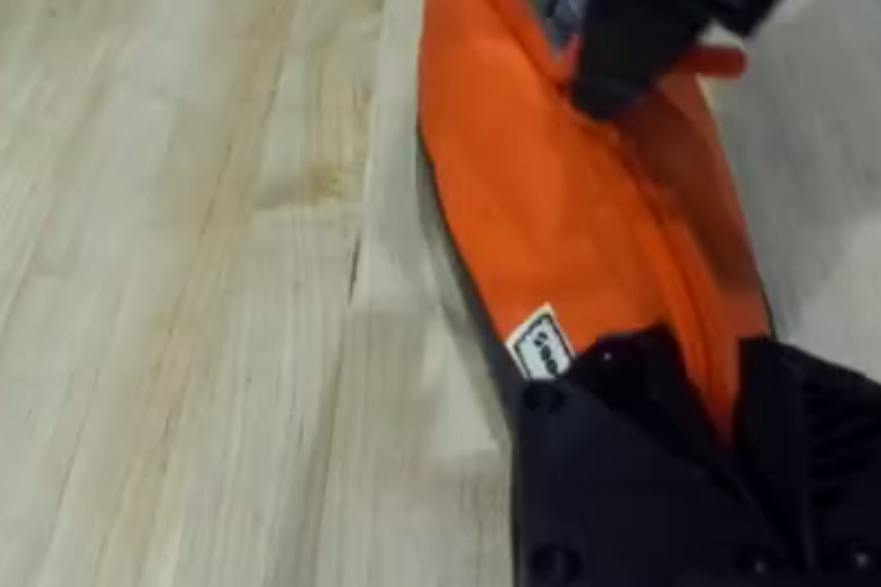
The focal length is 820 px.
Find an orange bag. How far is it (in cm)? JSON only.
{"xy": [587, 203], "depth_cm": 20.1}
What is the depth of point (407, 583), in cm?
24.8
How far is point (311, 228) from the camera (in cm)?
32.9
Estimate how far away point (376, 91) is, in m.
0.370
